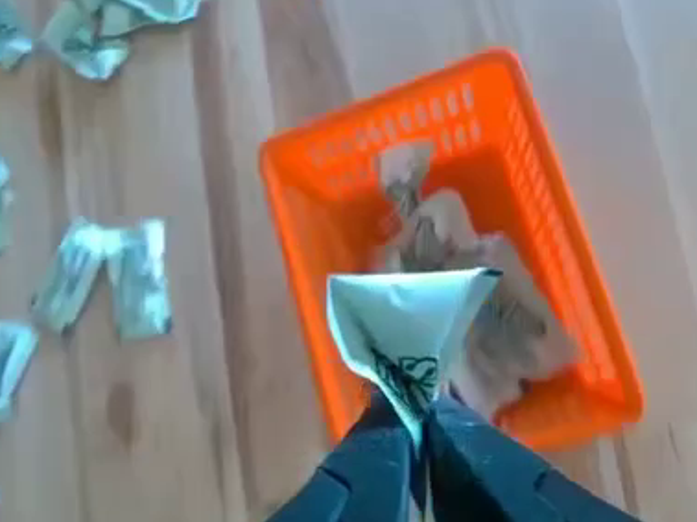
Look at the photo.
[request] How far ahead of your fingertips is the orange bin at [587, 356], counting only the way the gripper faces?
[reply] 12.8 cm along the approach axis.
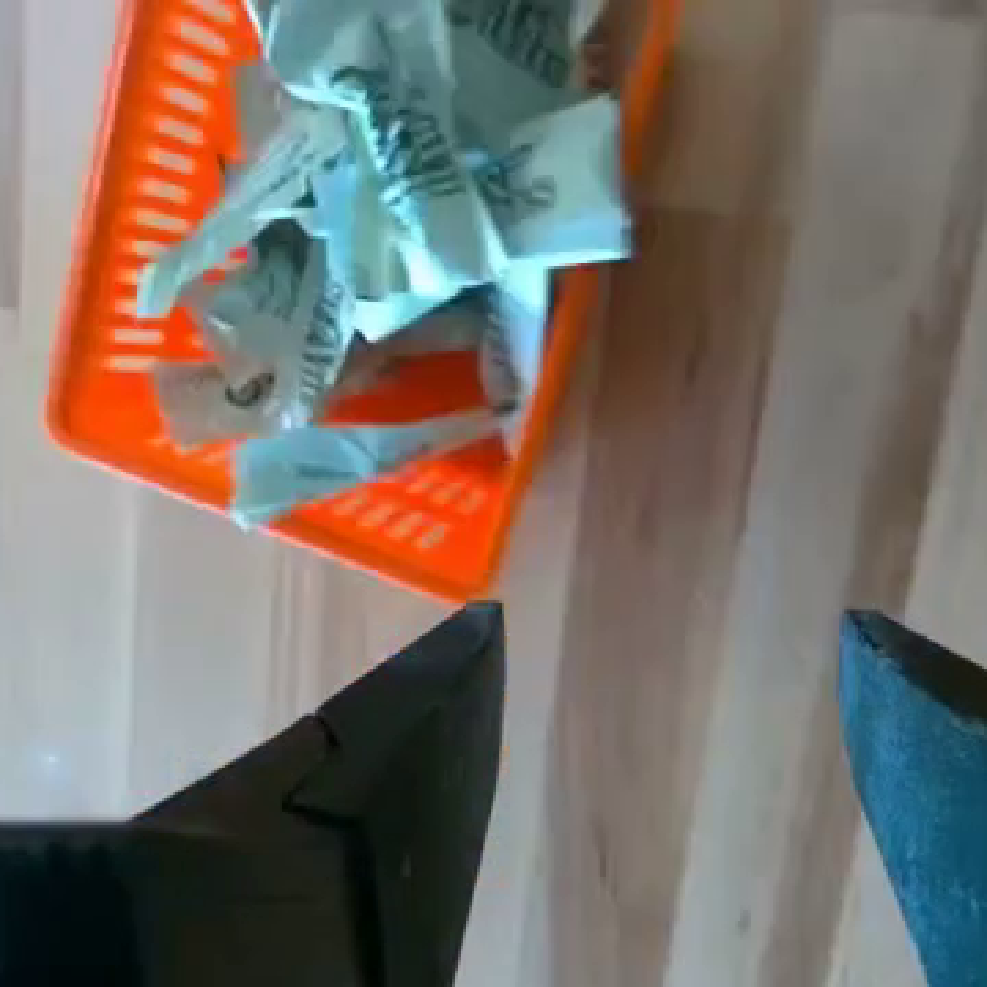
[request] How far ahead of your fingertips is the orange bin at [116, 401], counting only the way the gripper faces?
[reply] 11.0 cm along the approach axis.
